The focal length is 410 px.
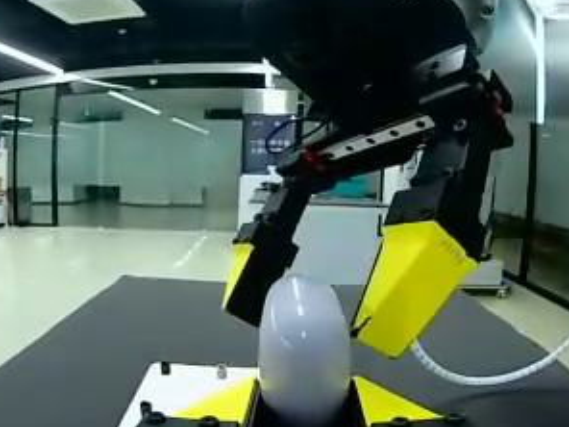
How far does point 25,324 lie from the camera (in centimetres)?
199.9

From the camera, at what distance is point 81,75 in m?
4.782

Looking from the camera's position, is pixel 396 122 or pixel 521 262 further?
pixel 521 262

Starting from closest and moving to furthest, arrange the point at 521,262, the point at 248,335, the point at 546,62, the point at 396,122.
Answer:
the point at 396,122, the point at 546,62, the point at 248,335, the point at 521,262

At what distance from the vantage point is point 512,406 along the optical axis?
327mm

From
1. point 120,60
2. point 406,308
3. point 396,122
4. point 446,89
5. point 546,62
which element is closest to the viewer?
point 406,308

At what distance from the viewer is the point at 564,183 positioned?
9.180ft

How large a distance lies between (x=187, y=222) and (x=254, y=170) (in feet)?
3.723

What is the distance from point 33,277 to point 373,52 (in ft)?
11.472

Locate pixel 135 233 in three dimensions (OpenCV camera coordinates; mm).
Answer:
(-1917, 245, 4961)

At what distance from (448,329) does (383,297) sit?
1.684ft

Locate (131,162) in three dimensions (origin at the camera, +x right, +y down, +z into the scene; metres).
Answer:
(-1.997, -0.670, 5.001)

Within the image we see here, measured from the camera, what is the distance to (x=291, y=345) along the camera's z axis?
101mm

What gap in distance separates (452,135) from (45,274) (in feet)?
11.949

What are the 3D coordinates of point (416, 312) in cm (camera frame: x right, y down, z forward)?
(3.8, 2.9, 11.0)

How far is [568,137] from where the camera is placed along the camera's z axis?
2.743 m

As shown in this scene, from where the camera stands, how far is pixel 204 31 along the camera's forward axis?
4.251 meters

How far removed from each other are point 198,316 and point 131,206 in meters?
4.788

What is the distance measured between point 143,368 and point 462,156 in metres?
0.418

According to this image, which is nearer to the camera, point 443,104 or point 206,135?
point 443,104

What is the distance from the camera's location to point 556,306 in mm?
2647

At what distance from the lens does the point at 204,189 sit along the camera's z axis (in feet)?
16.524

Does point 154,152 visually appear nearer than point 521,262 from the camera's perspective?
No
